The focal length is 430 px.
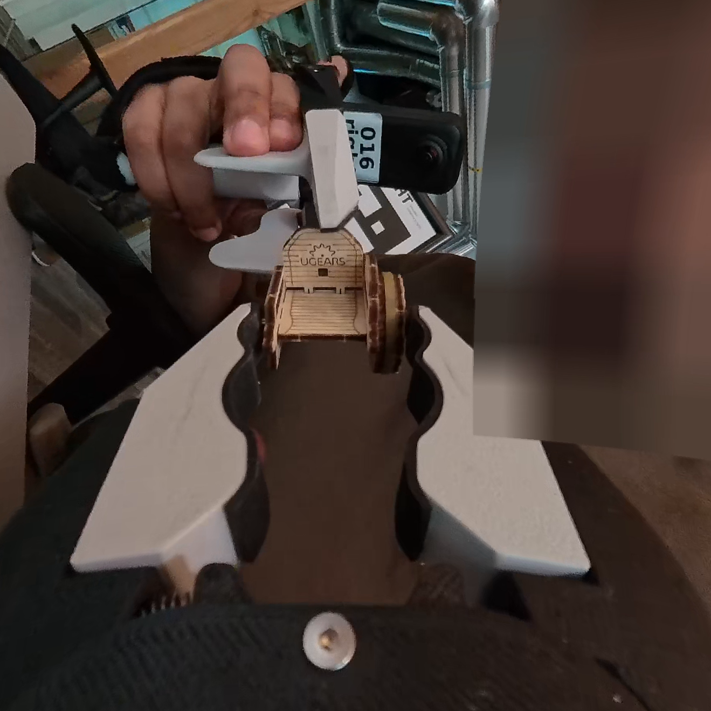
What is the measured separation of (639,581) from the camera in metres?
0.06

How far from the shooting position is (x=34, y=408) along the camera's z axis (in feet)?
1.19

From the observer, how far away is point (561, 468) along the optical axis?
7.9 centimetres

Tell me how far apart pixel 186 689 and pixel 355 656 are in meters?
0.02

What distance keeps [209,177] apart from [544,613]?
214 millimetres

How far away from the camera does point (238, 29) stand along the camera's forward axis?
227.8 cm

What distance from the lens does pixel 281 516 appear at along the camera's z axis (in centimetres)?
21.1

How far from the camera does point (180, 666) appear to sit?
48mm

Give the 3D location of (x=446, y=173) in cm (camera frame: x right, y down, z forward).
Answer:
(5.3, -10.9, 26.1)

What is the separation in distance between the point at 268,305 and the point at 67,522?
0.248 ft

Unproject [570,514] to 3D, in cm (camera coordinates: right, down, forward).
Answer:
(3.4, 2.5, 7.1)

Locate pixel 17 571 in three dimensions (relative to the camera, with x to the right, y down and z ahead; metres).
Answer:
(-0.047, 0.030, 0.059)

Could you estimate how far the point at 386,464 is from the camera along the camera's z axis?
239mm

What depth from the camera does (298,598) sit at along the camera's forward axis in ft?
0.61

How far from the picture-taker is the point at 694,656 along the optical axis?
55 millimetres
